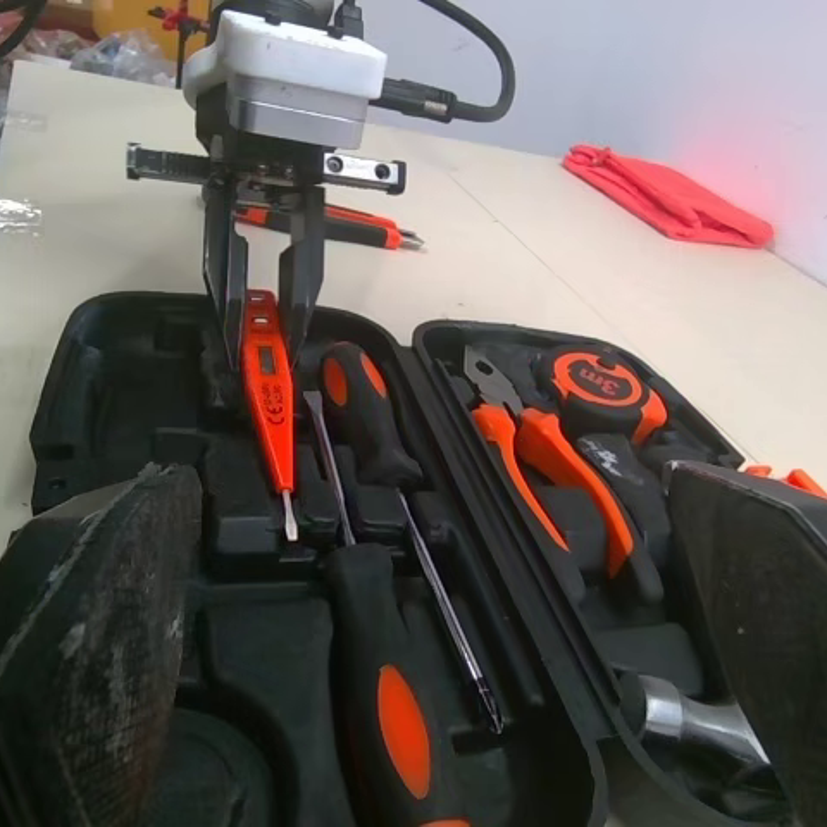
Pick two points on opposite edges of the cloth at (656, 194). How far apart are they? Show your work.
True size ≈ 23.5 cm
Edges: (574, 148), (749, 247)
Apparent size = √((749 - 574)² + (247 - 148)²) = 201 px
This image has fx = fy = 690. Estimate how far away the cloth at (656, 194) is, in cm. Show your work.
Depth = focal length · true size / apparent size = 690 · 23.5 / 201 = 80.7 cm
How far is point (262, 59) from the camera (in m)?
0.197
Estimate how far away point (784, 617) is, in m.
0.072
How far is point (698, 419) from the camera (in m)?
0.341
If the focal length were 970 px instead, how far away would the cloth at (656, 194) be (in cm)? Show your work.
Depth = focal length · true size / apparent size = 970 · 23.5 / 201 = 113.4 cm
